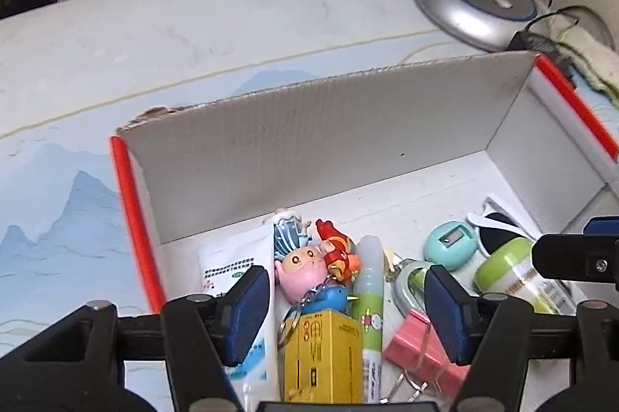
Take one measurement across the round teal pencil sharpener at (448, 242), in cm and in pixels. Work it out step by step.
Physical size ≈ 3.2 cm
Endpoints: (432, 230), (469, 259)
Apparent size = √((469 - 432)² + (259 - 230)²) = 47 px
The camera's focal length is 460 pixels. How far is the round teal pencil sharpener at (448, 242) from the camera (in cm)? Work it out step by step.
Distance from the camera = focal length · physical size / apparent size = 460 · 3.2 / 47 = 31.3 cm
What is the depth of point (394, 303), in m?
0.29
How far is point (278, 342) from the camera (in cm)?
23.8
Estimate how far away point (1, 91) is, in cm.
32.8
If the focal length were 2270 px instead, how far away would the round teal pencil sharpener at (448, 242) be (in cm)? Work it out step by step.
Distance from the camera = focal length · physical size / apparent size = 2270 · 3.2 / 47 = 154.6 cm
